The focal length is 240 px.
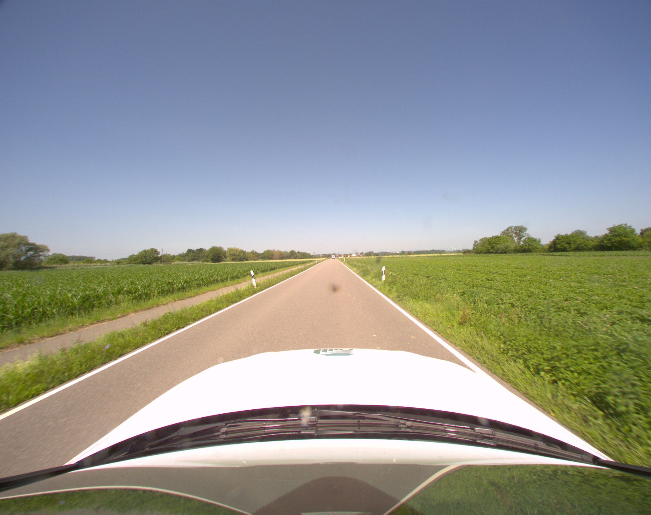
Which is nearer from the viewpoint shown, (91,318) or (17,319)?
(17,319)

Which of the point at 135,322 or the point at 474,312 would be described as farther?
the point at 135,322

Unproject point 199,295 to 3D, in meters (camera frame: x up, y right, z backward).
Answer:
(-2.19, -7.29, -13.61)

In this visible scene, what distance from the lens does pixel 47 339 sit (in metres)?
6.46

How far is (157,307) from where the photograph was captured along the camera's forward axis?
1035cm

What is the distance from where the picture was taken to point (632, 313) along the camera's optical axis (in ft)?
16.4

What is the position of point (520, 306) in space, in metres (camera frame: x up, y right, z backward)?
(-1.30, 5.00, -6.39)

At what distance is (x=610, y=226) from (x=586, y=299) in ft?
360

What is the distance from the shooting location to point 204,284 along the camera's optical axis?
17.1 meters

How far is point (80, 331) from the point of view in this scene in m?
7.12

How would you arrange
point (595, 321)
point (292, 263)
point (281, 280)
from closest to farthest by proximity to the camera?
point (595, 321)
point (281, 280)
point (292, 263)

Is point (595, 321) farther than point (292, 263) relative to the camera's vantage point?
No

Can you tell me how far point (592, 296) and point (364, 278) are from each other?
1130 cm

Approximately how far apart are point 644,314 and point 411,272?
1508 centimetres

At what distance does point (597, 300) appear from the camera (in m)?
6.66

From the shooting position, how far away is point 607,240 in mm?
77543

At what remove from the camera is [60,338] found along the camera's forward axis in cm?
641

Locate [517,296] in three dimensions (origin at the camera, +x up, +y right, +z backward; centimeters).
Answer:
(-119, 556, -724)

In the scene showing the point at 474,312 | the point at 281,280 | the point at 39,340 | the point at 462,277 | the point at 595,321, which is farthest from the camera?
the point at 281,280

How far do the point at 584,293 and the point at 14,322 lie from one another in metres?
18.0

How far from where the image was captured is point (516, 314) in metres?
5.33

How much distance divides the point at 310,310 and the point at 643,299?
9.29m

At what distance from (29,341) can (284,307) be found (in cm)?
636
